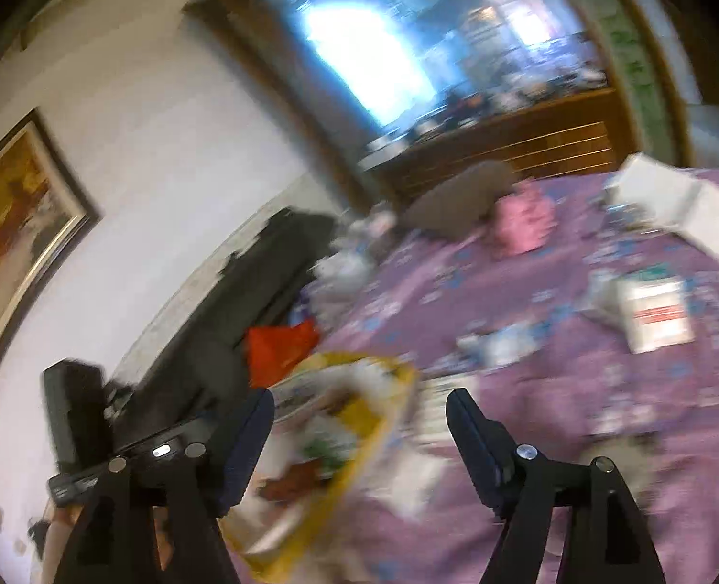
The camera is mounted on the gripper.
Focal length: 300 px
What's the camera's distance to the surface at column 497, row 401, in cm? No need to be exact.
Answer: The camera is 26 centimetres from the surface at column 497, row 401.
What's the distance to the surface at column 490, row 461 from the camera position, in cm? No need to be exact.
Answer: Roughly 7 centimetres from the viewpoint.
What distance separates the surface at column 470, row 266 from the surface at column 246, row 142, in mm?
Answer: Best guess: 1591 millimetres.
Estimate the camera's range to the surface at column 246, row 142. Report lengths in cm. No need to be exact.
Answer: Around 149 centimetres.
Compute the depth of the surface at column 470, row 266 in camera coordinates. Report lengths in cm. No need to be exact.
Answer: Approximately 45 centimetres.
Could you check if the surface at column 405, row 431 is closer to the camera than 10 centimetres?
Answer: no
